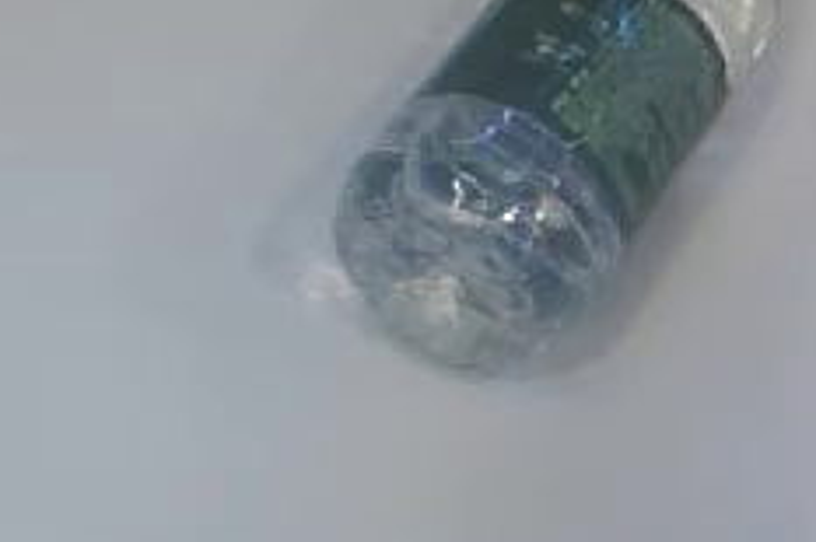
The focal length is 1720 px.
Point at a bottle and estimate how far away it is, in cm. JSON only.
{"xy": [495, 204], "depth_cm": 35.6}
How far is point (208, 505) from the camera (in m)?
0.373
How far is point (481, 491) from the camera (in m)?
0.375
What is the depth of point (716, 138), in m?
0.433
